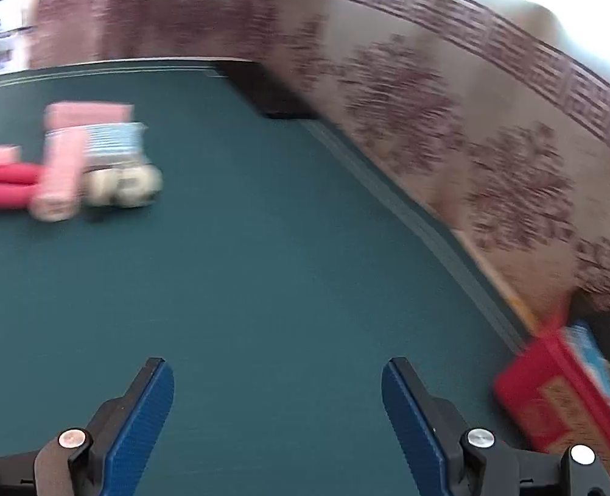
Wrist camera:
distance from camera to the spot at (476,132)?
Options: 779 millimeters | 339 millimeters | 1181 millimeters | 514 millimeters
339 millimeters
I'm trying to figure out if the spot at (539,5) or the spot at (63,17) is closer to the camera. Which?
Options: the spot at (539,5) | the spot at (63,17)
the spot at (539,5)
Which one's further back, the spot at (442,74) or the spot at (321,263)?
Options: the spot at (442,74) | the spot at (321,263)
the spot at (442,74)
Tell me the distance between the camera and the spot at (512,347).
Options: 171 millimeters | 276 millimeters | 106 millimeters
276 millimeters
Straight-line distance, the spot at (539,5) to the spot at (476,132)?
Options: 59 millimeters | 37 millimeters | 95 millimeters | 152 millimeters
152 millimeters
